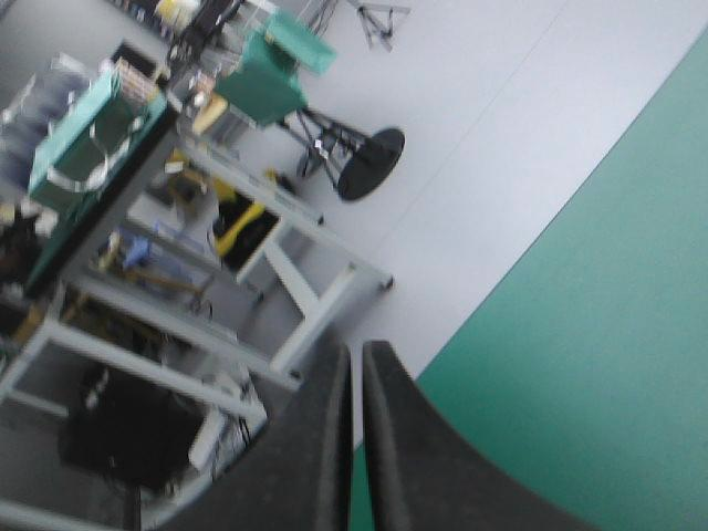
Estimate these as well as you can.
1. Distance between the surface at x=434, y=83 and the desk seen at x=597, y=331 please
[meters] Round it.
2.5 m
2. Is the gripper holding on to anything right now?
No, the dark fingers at the bottom of the photo don't appear to be holding anything.
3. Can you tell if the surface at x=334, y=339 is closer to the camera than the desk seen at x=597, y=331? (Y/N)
N
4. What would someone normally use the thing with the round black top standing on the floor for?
Sitting on
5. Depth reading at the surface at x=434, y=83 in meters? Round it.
2.8 m
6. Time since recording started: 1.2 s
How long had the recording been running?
1.2 s
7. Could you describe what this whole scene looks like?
It is a tilted, slightly blurry view of an indoor workspace with a pale grey floor. A smooth green surface fills the lower right, with dark gripper fingers in front of it. On the left there is a cluttered white-framed workbench with green boxes and cables, and a round black seat stands nearby.
